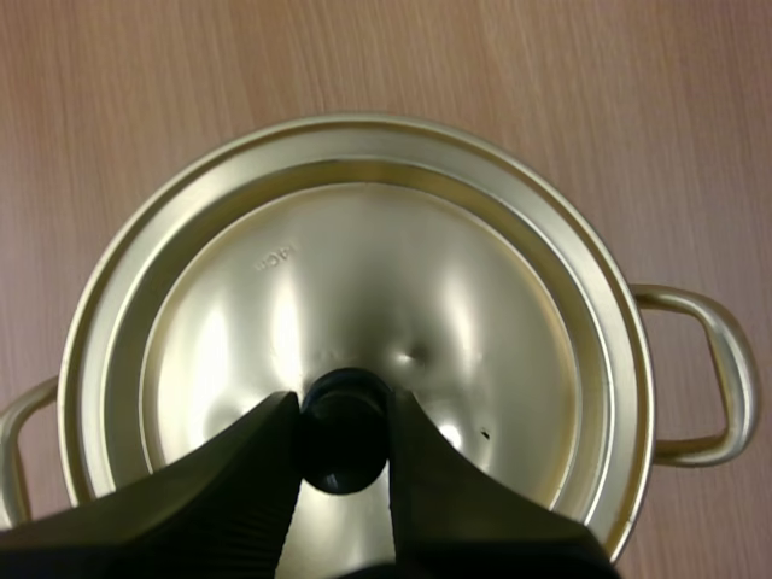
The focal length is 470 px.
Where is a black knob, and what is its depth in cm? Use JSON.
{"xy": [344, 416], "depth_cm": 11.8}
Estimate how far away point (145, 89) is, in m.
0.225
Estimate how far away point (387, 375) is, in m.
0.148
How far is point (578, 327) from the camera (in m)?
0.140
